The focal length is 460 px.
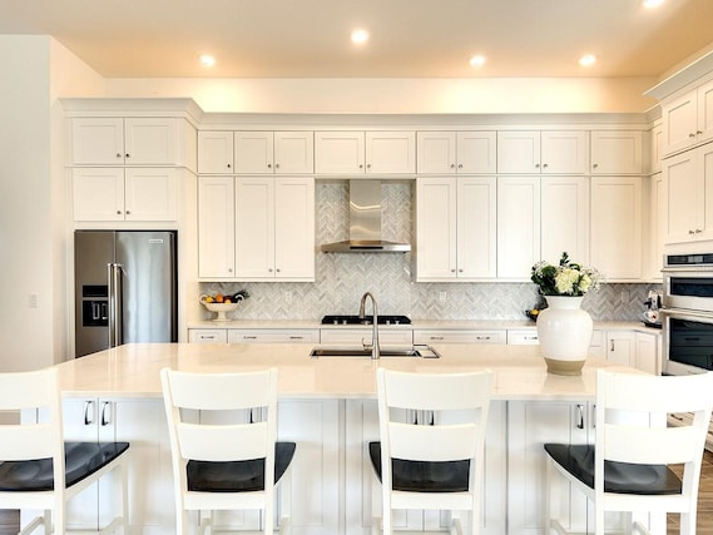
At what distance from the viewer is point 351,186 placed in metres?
4.48

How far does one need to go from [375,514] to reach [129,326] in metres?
2.72

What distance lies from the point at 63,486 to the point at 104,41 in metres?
3.62

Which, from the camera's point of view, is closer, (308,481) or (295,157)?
(308,481)

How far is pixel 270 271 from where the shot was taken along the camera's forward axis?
4.35 metres

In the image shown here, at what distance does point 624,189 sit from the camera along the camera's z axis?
431 centimetres

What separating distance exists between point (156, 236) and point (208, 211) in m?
0.60

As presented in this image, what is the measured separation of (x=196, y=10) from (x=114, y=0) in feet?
1.79

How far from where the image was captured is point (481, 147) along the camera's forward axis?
4.32m

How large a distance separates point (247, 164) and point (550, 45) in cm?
286

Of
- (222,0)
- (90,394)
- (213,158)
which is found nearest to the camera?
(90,394)

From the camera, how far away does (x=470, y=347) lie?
9.55 feet

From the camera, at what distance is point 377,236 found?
451 cm

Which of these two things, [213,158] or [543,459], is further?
[213,158]

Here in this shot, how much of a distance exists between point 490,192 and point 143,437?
3.51 metres

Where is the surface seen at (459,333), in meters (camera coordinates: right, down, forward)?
(0.93, 0.60, 4.14)

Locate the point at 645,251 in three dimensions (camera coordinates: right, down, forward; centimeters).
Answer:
(272, -15, 431)

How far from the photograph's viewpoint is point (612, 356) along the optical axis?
413 centimetres

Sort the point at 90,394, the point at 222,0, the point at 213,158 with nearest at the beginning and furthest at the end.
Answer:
the point at 90,394, the point at 222,0, the point at 213,158

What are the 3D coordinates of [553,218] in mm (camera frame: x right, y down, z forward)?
(1858, -462, 4334)

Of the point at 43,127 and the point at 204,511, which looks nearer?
the point at 204,511

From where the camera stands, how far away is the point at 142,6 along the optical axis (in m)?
3.28

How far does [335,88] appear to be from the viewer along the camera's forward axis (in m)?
4.60
